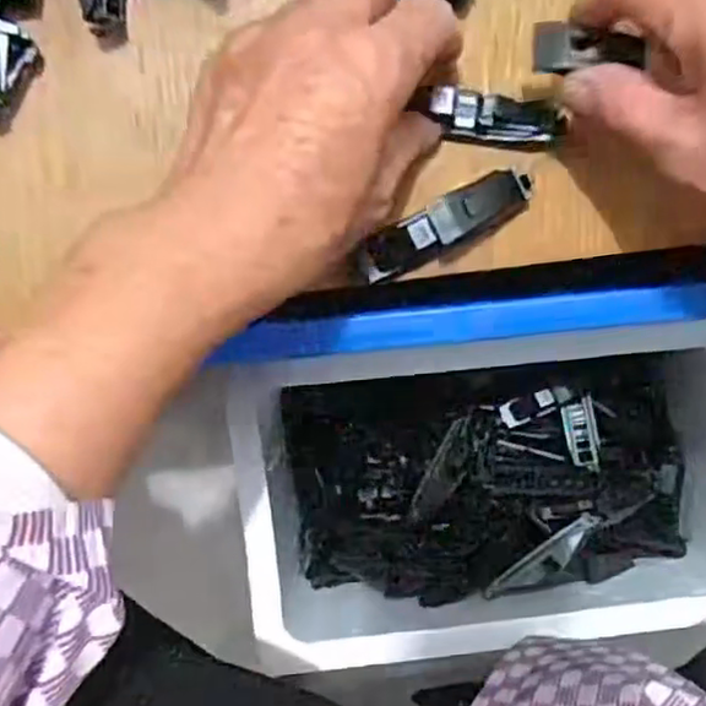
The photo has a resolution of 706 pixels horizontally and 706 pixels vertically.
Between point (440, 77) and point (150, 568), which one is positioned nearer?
point (440, 77)

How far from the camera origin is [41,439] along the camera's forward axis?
222 mm

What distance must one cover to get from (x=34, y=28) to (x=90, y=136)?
0.139ft

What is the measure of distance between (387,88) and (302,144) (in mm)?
34

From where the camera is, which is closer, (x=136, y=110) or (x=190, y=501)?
(x=136, y=110)

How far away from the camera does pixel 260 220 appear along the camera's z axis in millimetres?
255

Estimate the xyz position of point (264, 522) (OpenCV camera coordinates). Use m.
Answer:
(-0.050, 0.098, 0.463)

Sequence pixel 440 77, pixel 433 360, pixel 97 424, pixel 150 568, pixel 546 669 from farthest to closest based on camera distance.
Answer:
pixel 150 568, pixel 433 360, pixel 546 669, pixel 440 77, pixel 97 424

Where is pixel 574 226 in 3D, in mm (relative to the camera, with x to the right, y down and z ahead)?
(95, -54, 340)

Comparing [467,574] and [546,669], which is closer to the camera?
[546,669]

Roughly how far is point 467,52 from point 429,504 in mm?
279

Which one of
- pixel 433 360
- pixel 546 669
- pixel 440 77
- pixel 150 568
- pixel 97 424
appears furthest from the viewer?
pixel 150 568

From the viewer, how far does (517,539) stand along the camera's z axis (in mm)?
498

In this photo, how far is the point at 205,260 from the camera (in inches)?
9.75

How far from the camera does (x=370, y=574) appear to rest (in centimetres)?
52.1

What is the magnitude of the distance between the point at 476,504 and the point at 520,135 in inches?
10.08

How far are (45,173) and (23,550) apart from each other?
18.9 cm

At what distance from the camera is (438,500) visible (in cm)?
50.6

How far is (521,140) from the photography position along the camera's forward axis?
326 millimetres

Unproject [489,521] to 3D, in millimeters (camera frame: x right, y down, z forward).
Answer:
(88, 109, 502)

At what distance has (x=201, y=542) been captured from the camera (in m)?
0.698

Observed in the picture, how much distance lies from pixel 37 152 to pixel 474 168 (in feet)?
0.587

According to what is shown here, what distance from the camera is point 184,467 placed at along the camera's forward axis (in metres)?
0.704
